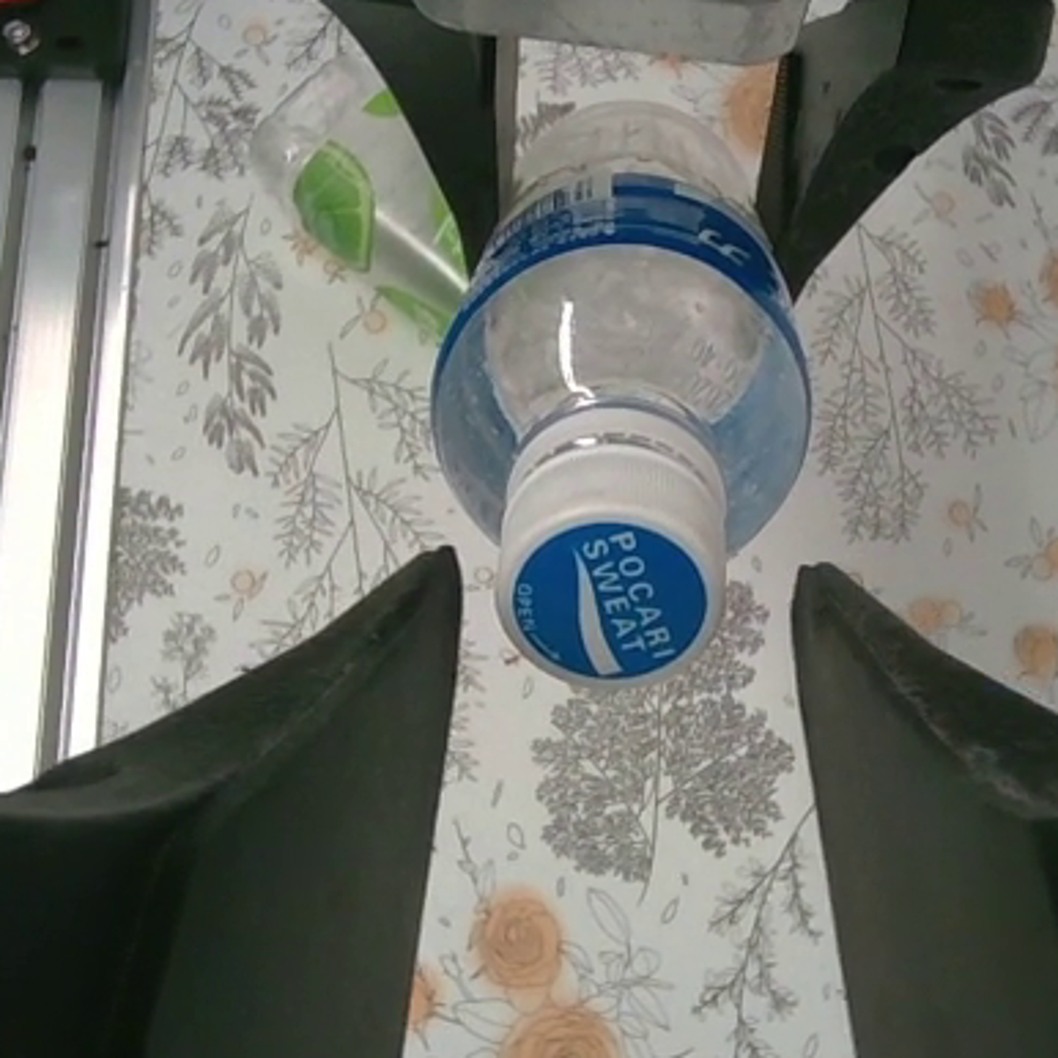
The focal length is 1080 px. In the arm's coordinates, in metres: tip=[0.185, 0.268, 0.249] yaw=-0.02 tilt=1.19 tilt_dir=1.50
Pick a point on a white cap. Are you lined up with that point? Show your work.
White cap: pixel (601, 596)
Where the gripper would land if it went straight down: (625, 586)
Offset right in the picture ≈ -0.004 m
Offset up in the picture ≈ -0.003 m
Picture right, in the arm's axes = (cos(yaw), sin(yaw)) = (cos(-0.02), sin(-0.02)) = (1.000, -0.020)
Picture up, in the arm's axes = (-sin(yaw), cos(yaw)) = (0.020, 1.000)
Move = offset right · picture right + offset up · picture up = -0.004 · (1.000, -0.020) + (-0.003) · (0.020, 1.000) = (-0.004, -0.003) m
Goal = tip + move = (0.185, 0.268) + (-0.004, -0.003) = (0.181, 0.265) m
Length of the move = √((-0.004)² + (-0.003)²) = 0.005 m
Lined up (within 0.02 m)? 0.005 < 0.02, so yes
